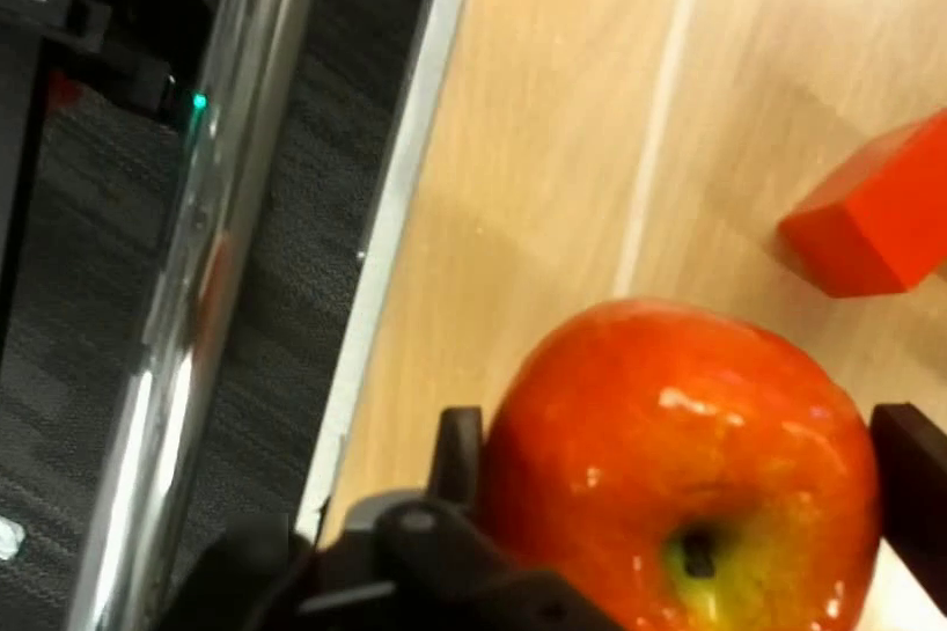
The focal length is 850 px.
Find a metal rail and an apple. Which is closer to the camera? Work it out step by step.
Metal rail: pixel (248, 73), depth: about 22.3 cm
Apple: pixel (680, 469), depth: about 13.4 cm
Compare the depths: 13.4 < 22.3
Closer to the camera: apple
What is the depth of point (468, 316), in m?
0.213
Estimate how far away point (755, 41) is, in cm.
22.3
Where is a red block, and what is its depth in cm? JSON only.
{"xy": [911, 195], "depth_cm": 19.7}
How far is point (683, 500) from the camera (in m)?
0.136
